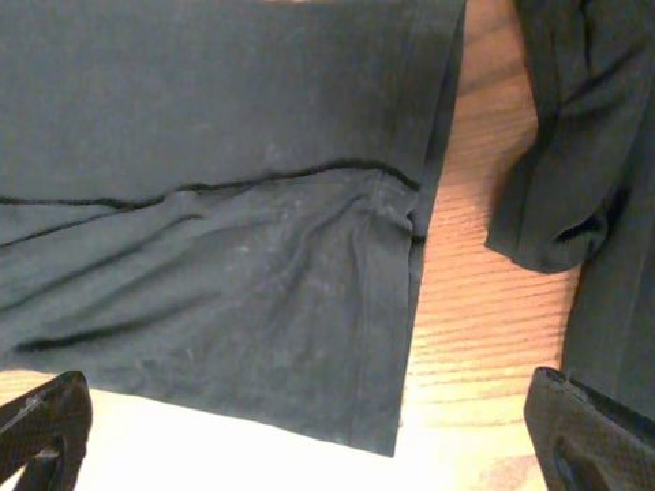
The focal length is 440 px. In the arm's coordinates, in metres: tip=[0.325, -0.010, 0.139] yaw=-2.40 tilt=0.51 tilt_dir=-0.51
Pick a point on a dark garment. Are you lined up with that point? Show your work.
Dark garment: at (613, 203)
Where the gripper would land: (353, 322)
Error right in the picture ~ 0.121 m
Error up in the picture ~ 0.060 m
Picture right, in the arm's axes = (cos(yaw), sin(yaw)) = (cos(-2.40), sin(-2.40)) = (-0.737, -0.675)
Picture up, in the arm's axes = (-sin(yaw), cos(yaw)) = (0.675, -0.737)
Move = error right * picture right + error up * picture up = 0.121 * (-0.737, -0.675) + 0.060 * (0.675, -0.737) = (-0.049, -0.126) m
Goal = tip + move = (0.325, -0.010) + (-0.049, -0.126) = (0.276, -0.136) m
Distance to move = sqrt((-0.049)**2 + (-0.126)**2) = 0.135 m
Lined up (within 0.02 m)? 0.135 >= 0.02, so no
